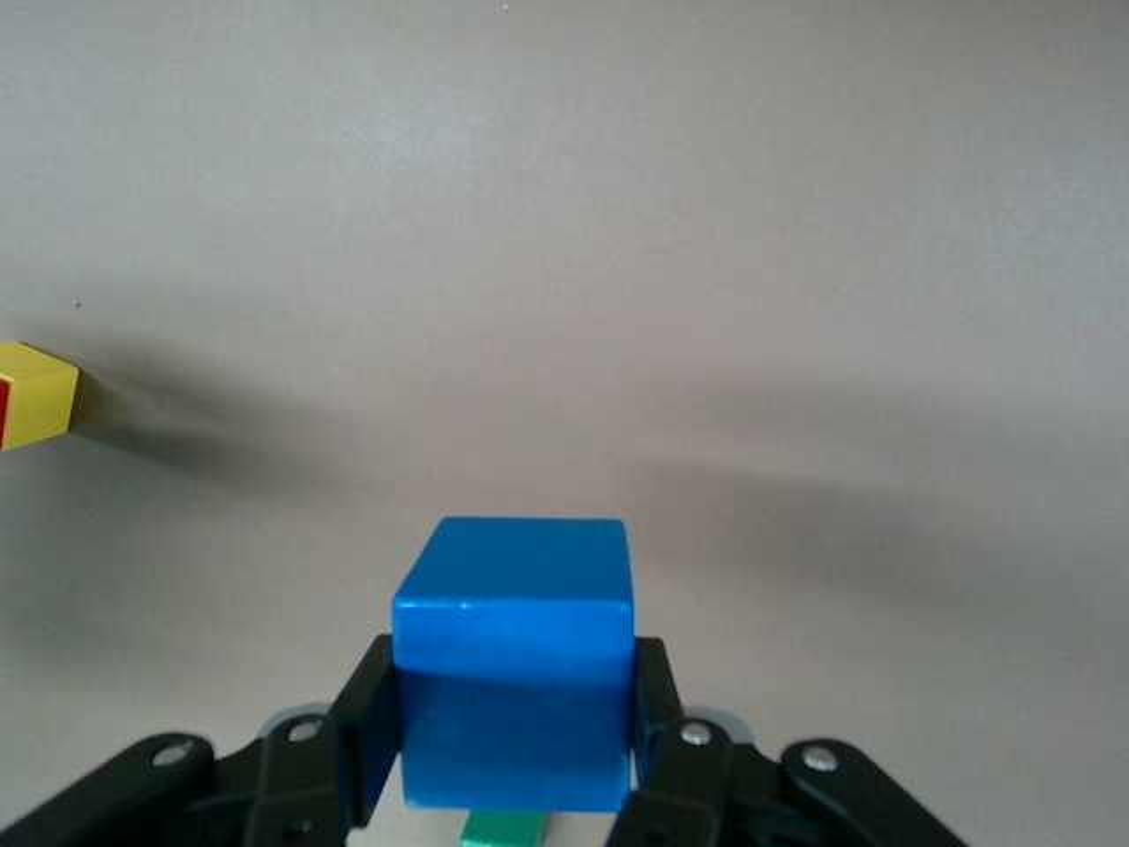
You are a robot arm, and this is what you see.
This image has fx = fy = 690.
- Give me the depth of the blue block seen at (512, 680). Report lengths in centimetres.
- Approx. 13.3 centimetres.
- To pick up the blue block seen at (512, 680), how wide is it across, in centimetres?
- Approx. 4.7 centimetres.
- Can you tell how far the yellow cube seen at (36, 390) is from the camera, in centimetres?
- Approx. 42.7 centimetres.
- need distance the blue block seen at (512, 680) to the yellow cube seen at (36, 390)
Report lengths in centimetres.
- Approx. 44.5 centimetres.
